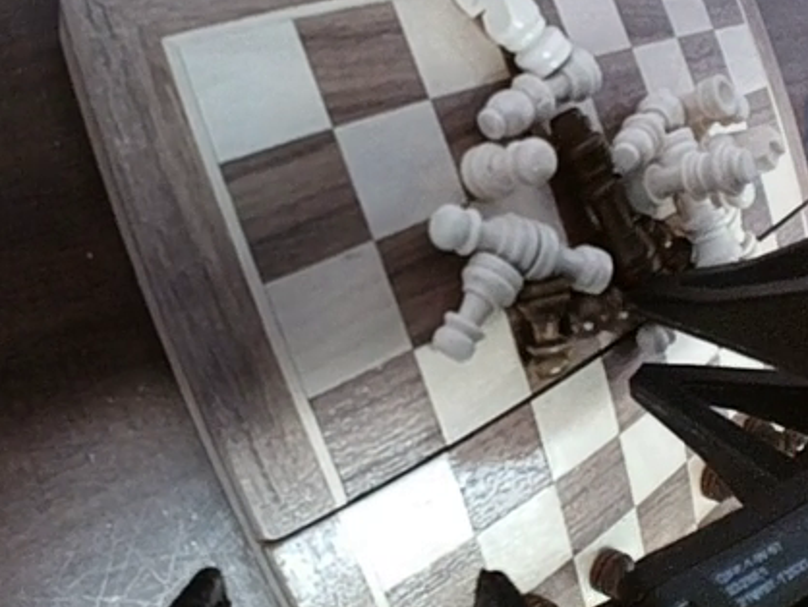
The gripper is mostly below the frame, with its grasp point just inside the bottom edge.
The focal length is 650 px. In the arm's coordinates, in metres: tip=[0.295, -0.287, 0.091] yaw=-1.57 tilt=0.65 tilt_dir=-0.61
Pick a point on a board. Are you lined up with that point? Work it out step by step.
Board: pixel (283, 89)
Spot straight below the gripper: (254, 510)
Error right in the picture: about 0.005 m
Error up in the picture: about 0.101 m
Picture right, in the arm's axes = (cos(yaw), sin(yaw)) = (cos(-1.57), sin(-1.57)) = (0.001, -1.000)
Picture up, in the arm's axes = (-sin(yaw), cos(yaw)) = (1.000, 0.001)
Move = error right * picture right + error up * picture up = 0.005 * (0.001, -1.000) + 0.101 * (1.000, 0.001) = (0.101, -0.005) m
Target = tip + move = (0.295, -0.287) + (0.101, -0.005) = (0.396, -0.292) m
Distance to move = sqrt(0.101^2 + (-0.005)^2) = 0.101 m
Lined up (within 0.02 m)? 0.101 >= 0.02, so no
